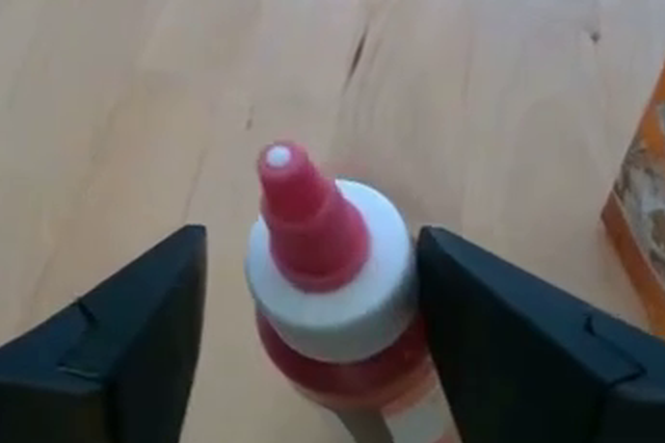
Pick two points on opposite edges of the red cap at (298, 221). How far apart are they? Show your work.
True size ≈ 1.2 cm
Opposite edges: (271, 246), (336, 189)
Size in pixels = √((336 − 271)² + (246 − 189)²) = 86 px
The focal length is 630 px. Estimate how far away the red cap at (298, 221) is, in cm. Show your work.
Distance from the camera = focal length × true size / size in pixels = 630 × 1.2 / 86 = 8.8 cm
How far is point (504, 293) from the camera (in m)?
0.08
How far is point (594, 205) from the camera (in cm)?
19.5
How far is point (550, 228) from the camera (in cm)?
19.4
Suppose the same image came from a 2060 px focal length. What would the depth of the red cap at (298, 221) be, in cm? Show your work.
Distance from the camera = focal length × true size / size in pixels = 2060 × 1.2 / 86 = 28.7 cm
